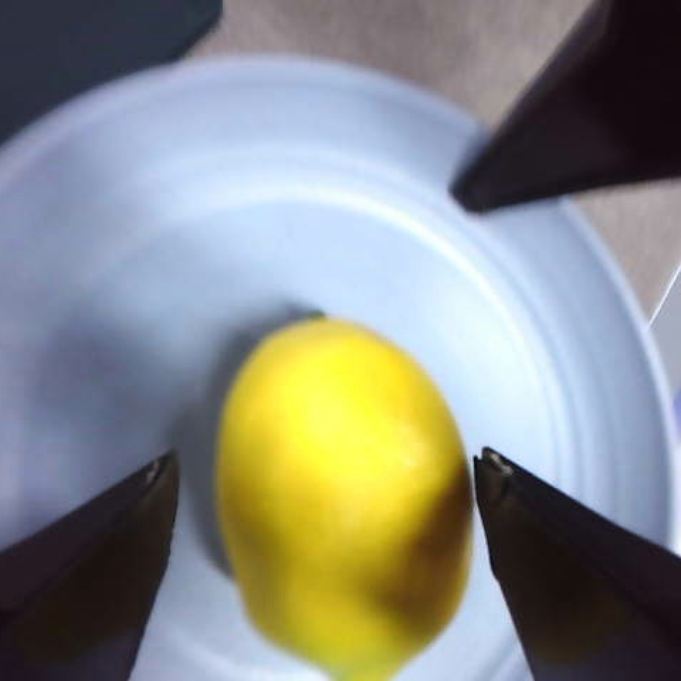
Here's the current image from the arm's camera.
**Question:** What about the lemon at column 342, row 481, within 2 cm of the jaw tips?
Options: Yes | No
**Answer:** Yes

